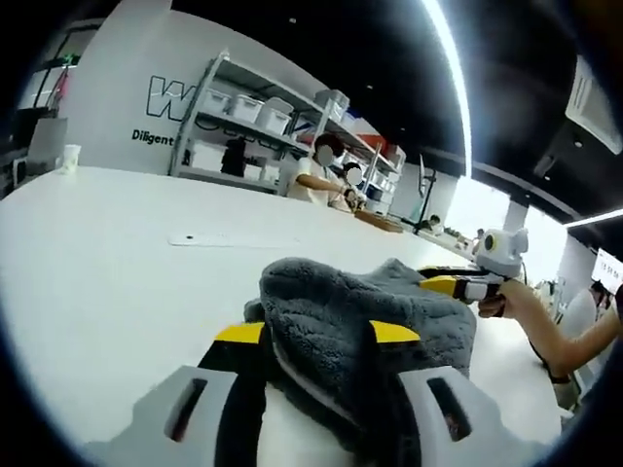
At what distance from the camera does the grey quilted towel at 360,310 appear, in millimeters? 126
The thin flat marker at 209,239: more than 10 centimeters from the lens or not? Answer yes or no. yes
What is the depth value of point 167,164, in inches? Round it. 71
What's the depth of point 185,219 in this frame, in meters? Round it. 0.31
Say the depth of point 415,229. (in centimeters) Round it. 207
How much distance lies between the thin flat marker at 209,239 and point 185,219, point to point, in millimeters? 90
